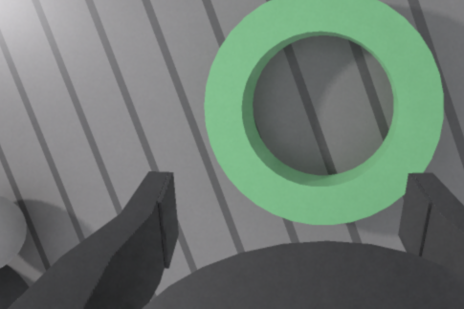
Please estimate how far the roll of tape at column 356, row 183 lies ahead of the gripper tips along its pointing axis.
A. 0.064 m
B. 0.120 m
A
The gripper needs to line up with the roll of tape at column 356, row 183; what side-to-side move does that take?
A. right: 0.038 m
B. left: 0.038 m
A
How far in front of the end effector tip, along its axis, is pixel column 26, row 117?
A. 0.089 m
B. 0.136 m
B
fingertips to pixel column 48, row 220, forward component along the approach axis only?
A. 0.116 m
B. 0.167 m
A
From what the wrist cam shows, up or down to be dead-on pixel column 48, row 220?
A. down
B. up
A
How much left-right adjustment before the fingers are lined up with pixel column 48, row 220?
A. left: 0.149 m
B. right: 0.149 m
A
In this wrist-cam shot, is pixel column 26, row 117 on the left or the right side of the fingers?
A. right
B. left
B
